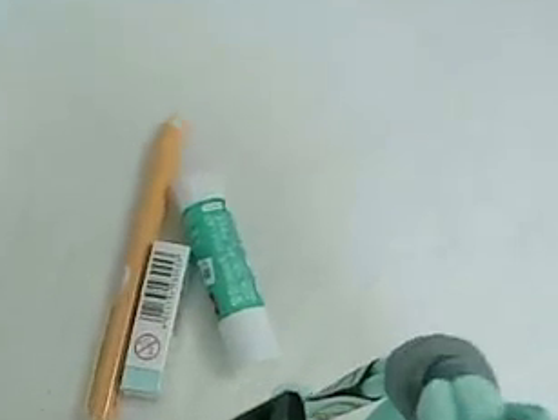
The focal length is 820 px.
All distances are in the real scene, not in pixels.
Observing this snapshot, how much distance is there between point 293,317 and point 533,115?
0.138m

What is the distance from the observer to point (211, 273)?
0.322 metres

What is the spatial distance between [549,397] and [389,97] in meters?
0.144

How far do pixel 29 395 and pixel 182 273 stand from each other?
0.249 feet

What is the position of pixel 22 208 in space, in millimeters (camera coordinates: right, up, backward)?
(-106, 0, -349)

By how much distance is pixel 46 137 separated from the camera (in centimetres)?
35.9

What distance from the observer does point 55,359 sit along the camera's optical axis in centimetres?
32.8

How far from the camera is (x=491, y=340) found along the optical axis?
0.330 metres

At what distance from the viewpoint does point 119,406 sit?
322 millimetres

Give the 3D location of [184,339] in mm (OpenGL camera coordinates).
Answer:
(-38, -52, -330)

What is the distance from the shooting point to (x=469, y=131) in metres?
0.359

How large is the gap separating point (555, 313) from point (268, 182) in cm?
13.2

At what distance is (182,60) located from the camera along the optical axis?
0.371m

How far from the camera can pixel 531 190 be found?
35.0 cm

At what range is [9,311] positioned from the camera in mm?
335

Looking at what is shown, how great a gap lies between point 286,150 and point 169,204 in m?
0.055

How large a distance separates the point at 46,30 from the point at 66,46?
12 millimetres

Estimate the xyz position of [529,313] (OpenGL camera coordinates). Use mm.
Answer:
(103, -42, -333)
